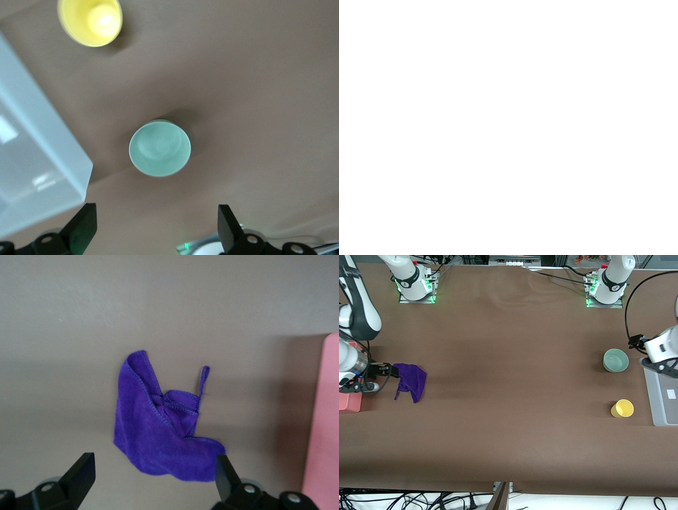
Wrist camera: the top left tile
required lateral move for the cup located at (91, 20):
left
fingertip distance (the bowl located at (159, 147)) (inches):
11.3
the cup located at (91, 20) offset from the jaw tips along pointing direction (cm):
18.8
